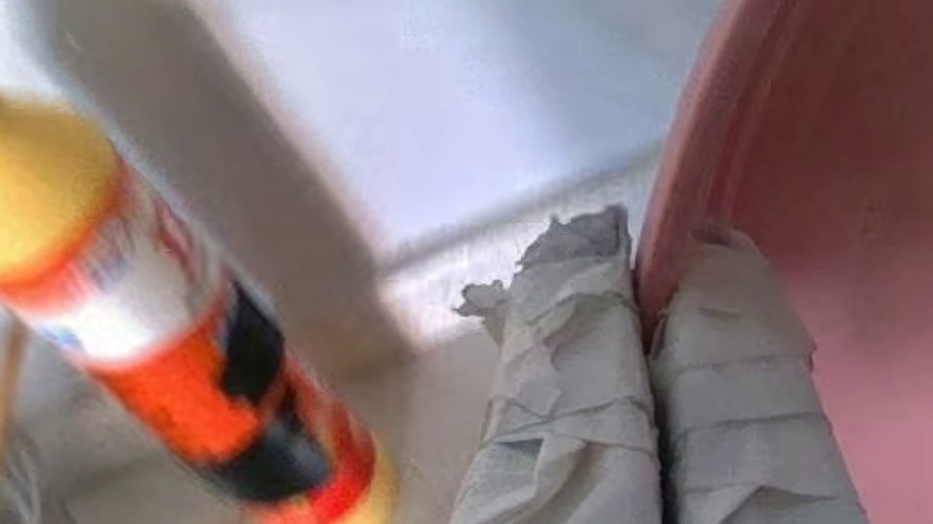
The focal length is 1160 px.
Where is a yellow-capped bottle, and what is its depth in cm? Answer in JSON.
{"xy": [50, 220], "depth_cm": 31.6}
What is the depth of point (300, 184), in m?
0.467
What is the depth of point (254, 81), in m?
0.428
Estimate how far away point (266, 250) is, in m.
0.486
